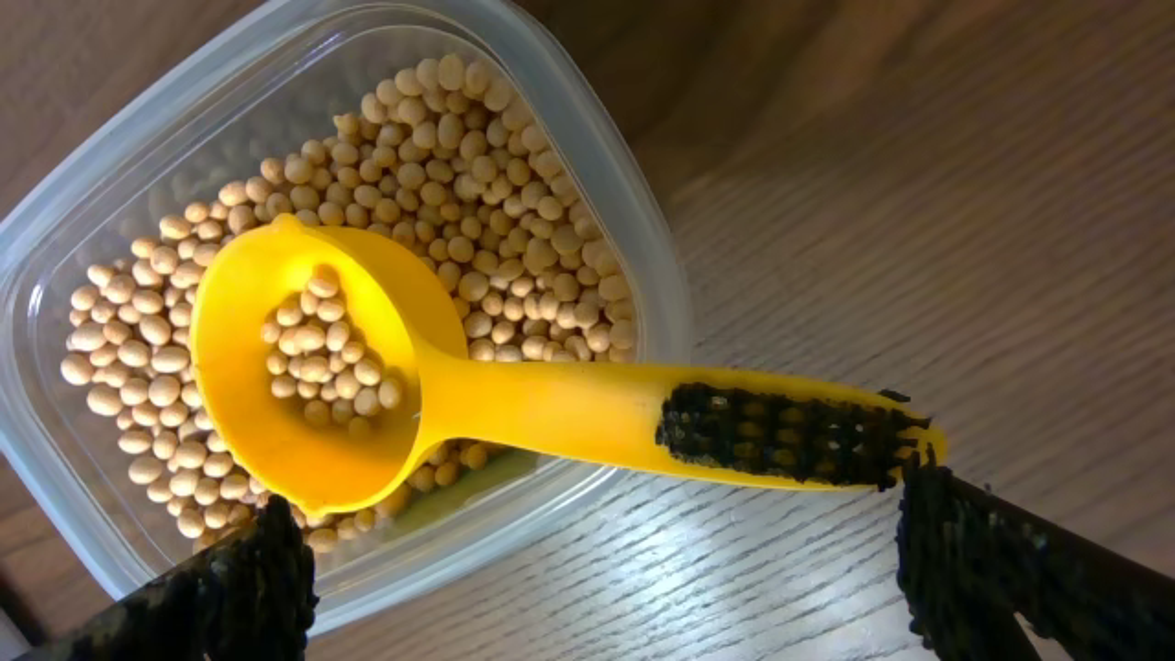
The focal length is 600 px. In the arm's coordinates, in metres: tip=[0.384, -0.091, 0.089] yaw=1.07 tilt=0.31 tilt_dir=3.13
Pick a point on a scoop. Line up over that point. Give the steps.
Scoop: at (549, 414)
Where the gripper would land: (603, 471)
Offset right in the image ~ -0.011 m
Offset up in the image ~ 0.013 m
Image right, in the arm's axes = (cos(yaw), sin(yaw)) = (cos(1.07), sin(1.07)) = (0.480, 0.877)
Image up, in the arm's axes = (-sin(yaw), cos(yaw)) = (-0.877, 0.480)
Move = offset right * image right + offset up * image up = -0.011 * (0.480, 0.877) + 0.013 * (-0.877, 0.480) = (-0.017, -0.003) m
Target = tip + move = (0.384, -0.091) + (-0.017, -0.003) = (0.367, -0.094) m
Distance to move = sqrt((-0.017)**2 + (-0.003)**2) = 0.017 m
Already lined up (within 0.02 m)? 0.017 < 0.02, so yes
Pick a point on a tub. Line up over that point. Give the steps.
Tub: at (632, 219)
Where the gripper would land: (603, 471)
Offset right in the image ~ 0.005 m
Offset up in the image ~ 0.052 m
Image right, in the arm's axes = (cos(yaw), sin(yaw)) = (cos(1.07), sin(1.07)) = (0.480, 0.877)
Image up, in the arm's axes = (-sin(yaw), cos(yaw)) = (-0.877, 0.480)
Move = offset right * image right + offset up * image up = 0.005 * (0.480, 0.877) + 0.052 * (-0.877, 0.480) = (-0.043, 0.029) m
Target = tip + move = (0.384, -0.091) + (-0.043, 0.029) = (0.341, -0.062) m
Distance to move = sqrt((-0.043)**2 + 0.029**2) = 0.052 m
Already lined up (within 0.02 m)? 0.052 >= 0.02, so no
